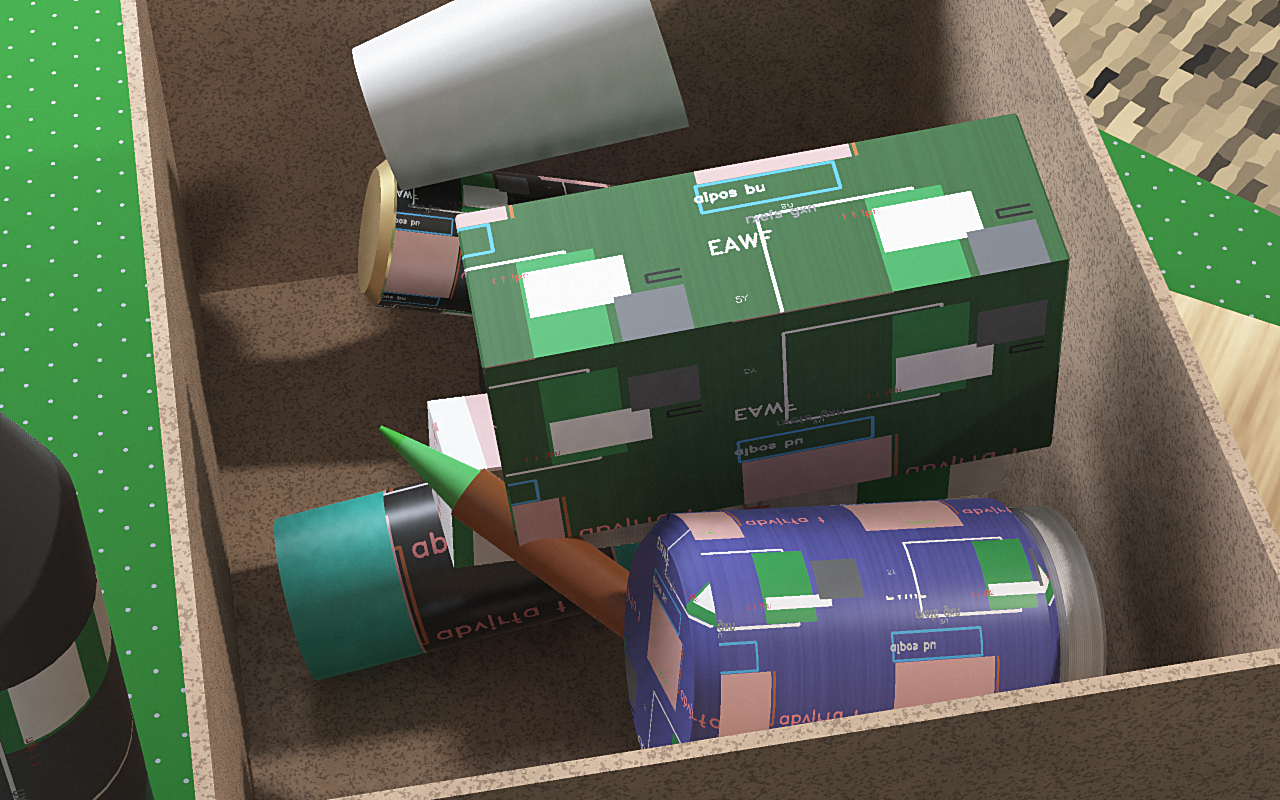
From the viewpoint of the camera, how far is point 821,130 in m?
1.072

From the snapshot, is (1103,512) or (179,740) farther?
(179,740)

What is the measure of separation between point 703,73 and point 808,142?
64 millimetres

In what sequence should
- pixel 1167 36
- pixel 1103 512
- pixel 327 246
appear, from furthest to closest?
pixel 1167 36 > pixel 327 246 > pixel 1103 512

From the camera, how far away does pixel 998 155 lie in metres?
0.779

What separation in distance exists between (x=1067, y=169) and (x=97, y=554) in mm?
397

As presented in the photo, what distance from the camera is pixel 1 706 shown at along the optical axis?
77.5 cm

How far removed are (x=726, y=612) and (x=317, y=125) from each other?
0.366 meters

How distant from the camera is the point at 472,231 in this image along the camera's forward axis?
775 millimetres

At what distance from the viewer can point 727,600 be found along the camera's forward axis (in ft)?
2.393

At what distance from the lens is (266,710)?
94.1 centimetres

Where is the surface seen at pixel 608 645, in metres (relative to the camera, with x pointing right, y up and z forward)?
(-0.012, -0.090, 0.960)

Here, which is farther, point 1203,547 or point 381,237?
point 381,237

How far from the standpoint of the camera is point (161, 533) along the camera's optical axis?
997 millimetres

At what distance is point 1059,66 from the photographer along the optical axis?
0.845 metres

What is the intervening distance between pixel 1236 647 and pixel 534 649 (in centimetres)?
29.6

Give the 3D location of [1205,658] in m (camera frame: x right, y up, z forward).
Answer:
(0.169, -0.077, 0.780)
